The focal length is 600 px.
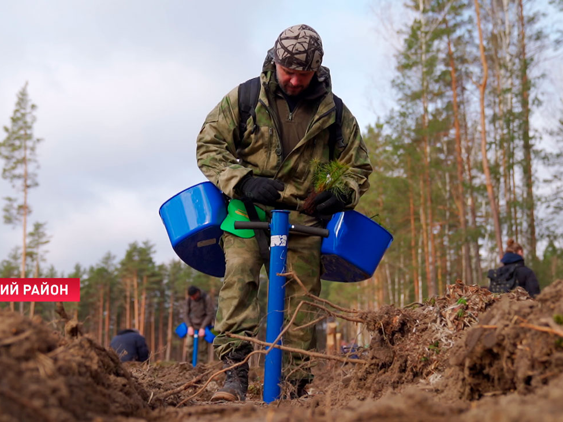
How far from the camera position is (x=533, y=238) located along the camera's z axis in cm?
2349

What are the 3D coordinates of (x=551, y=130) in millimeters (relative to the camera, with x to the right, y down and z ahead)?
(13948, -4158, 31752)

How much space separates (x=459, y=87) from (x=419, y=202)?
4.78 metres

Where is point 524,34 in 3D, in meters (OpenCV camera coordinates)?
(9.90, -7.19, 24.96)

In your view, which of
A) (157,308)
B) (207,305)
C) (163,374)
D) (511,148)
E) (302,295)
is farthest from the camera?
(157,308)

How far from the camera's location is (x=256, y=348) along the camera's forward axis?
4.24 metres

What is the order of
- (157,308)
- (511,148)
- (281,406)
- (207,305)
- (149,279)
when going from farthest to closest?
(157,308), (149,279), (511,148), (207,305), (281,406)

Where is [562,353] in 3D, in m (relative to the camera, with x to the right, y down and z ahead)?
(0.96, 0.49, 2.11)

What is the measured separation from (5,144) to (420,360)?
104 ft

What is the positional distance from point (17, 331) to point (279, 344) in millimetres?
1923

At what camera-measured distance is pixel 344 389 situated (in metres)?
3.85

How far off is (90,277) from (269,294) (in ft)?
168

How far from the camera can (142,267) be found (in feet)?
153

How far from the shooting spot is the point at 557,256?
2282 cm

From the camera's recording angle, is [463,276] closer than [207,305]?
No

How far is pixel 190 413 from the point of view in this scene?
8.28 ft

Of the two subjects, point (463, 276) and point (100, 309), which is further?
point (100, 309)

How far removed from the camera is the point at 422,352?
3461 mm

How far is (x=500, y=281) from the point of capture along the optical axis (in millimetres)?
8440

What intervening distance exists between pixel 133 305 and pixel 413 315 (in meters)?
50.2

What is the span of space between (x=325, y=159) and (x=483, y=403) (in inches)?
95.4

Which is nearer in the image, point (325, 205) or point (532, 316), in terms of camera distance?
point (532, 316)

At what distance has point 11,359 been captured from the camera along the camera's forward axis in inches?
72.9
